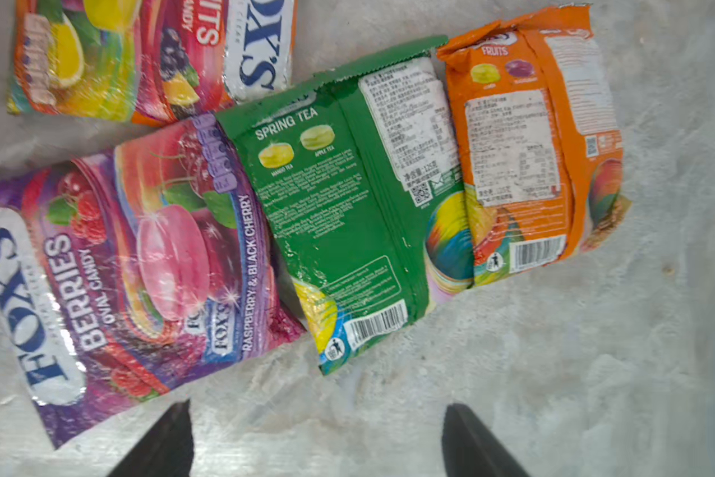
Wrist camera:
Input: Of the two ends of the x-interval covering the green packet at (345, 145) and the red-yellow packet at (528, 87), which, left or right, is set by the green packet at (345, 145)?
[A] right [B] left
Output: [B] left
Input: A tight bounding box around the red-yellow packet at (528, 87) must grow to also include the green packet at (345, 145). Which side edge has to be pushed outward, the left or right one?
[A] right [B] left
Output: [B] left
